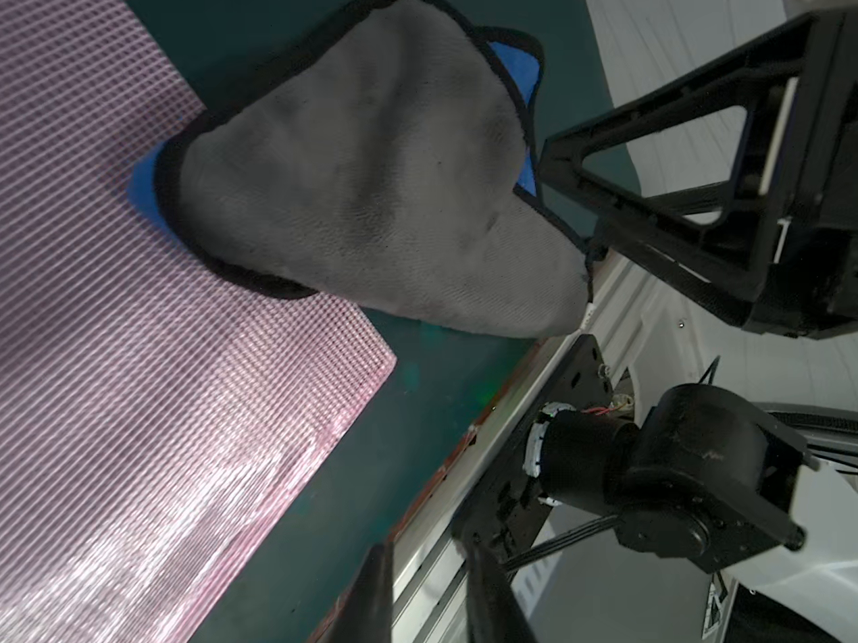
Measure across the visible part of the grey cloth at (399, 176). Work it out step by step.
Actual size: about 14.8 cm
Endpoints: (361, 304), (449, 13)
Apparent size = sqrt((449 - 361)^2 + (304 - 13)^2) = 304 px
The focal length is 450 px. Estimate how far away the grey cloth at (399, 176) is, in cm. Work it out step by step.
Distance = focal length * actual size / apparent size = 450 * 14.8 / 304 = 21.9 cm
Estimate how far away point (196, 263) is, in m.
0.18
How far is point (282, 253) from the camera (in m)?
0.18
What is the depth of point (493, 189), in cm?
27.2
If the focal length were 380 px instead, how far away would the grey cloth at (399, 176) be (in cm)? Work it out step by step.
Distance = focal length * actual size / apparent size = 380 * 14.8 / 304 = 18.5 cm
